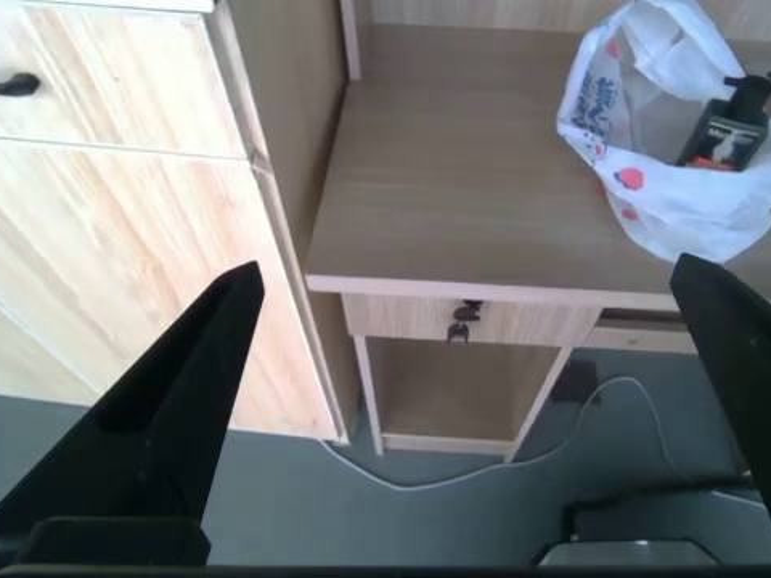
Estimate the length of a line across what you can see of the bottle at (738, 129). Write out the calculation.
Physical size: about 6.6 cm
Endpoints: (704, 111), (762, 142)
Size in pixels = sqrt((762 - 704)^2 + (142 - 111)^2) = 66 px
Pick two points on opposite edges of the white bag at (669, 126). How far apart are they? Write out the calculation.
Physical size: about 26.8 cm
Endpoints: (591, 32), (760, 236)
Size in pixels = sqrt((760 - 591)^2 + (236 - 32)^2) = 265 px
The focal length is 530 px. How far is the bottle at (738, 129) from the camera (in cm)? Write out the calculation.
Depth = focal length * physical size / size in pixels = 530 * 6.6 / 66 = 53.0 cm
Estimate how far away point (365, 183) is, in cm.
60.7
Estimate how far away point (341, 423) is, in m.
1.02
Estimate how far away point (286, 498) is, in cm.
110.4
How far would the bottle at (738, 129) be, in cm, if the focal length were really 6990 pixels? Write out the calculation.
Depth = focal length * physical size / size in pixels = 6990 * 6.6 / 66 = 699.0 cm
